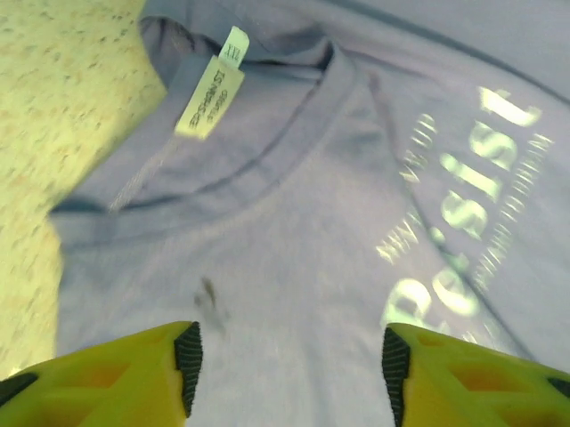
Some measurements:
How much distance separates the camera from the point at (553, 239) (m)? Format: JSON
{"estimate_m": 0.247}
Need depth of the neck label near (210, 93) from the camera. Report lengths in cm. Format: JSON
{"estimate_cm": 18.4}
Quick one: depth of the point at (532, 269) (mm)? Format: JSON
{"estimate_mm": 244}
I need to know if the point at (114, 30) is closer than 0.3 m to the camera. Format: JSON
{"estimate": true}
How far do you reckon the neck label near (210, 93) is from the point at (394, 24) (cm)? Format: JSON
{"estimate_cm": 11.8}
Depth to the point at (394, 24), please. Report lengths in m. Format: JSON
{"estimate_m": 0.206}
